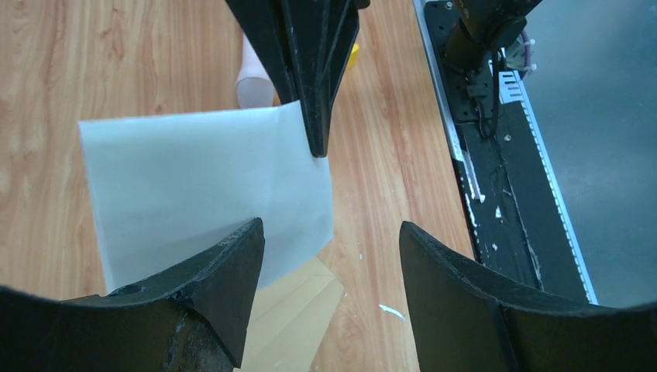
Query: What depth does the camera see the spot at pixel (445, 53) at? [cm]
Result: Roughly 46.8 centimeters
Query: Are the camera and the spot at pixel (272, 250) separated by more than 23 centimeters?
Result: No
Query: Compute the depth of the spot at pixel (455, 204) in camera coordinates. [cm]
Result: Roughly 42.1 centimeters
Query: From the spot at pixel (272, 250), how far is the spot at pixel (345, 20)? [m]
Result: Roughly 0.122 meters
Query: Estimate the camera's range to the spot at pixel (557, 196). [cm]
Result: Roughly 43.2 centimeters
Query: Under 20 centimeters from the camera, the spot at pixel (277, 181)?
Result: Yes
